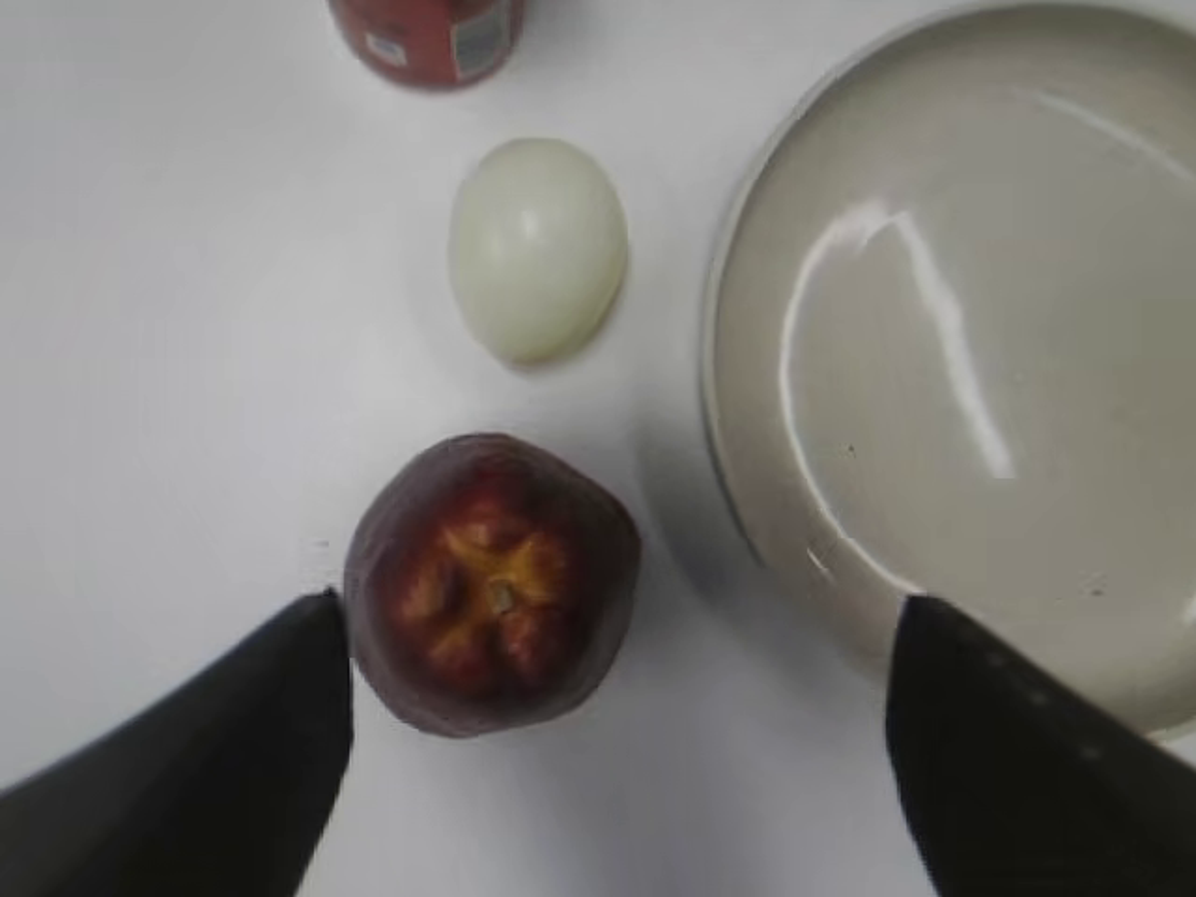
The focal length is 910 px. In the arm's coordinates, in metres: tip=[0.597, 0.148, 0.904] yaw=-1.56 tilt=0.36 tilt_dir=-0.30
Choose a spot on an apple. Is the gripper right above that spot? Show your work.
Apple: at (492, 585)
Going straight down, the gripper lands at: (586, 594)
Gap right in the picture ≈ -0.017 m
Gap up in the picture ≈ 0.002 m
Picture right, in the arm's axes = (cos(yaw), sin(yaw)) = (cos(-1.56), sin(-1.56)) = (0.011, -1.000)
Picture up, in the arm's axes = (-sin(yaw), cos(yaw)) = (1.000, 0.011)
Move = gap right * picture right + gap up * picture up = -0.017 * (0.011, -1.000) + 0.002 * (1.000, 0.011) = (0.002, 0.017) m
New position = tip + move = (0.597, 0.148) + (0.002, 0.017) = (0.599, 0.165) m
Length of the move = sqrt(0.002^2 + 0.017^2) = 0.017 m
Lined up (within 0.02 m)? 0.017 < 0.02, so yes
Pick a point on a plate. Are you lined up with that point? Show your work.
Plate: at (972, 357)
Going straight down, the gripper lands at: (586, 594)
Gap right in the picture ≈ 0.109 m
Gap up in the picture ≈ 0.048 m
Picture right, in the arm's axes = (cos(yaw), sin(yaw)) = (cos(-1.56), sin(-1.56)) = (0.011, -1.000)
Picture up, in the arm's axes = (-sin(yaw), cos(yaw)) = (1.000, 0.011)
Move = gap right * picture right + gap up * picture up = 0.109 * (0.011, -1.000) + 0.048 * (1.000, 0.011) = (0.049, -0.108) m
New position = tip + move = (0.597, 0.148) + (0.049, -0.108) = (0.646, 0.040) m
Length of the move = sqrt(0.049^2 + (-0.108)^2) = 0.119 m
Lined up (within 0.02 m)? 0.119 >= 0.02, so no
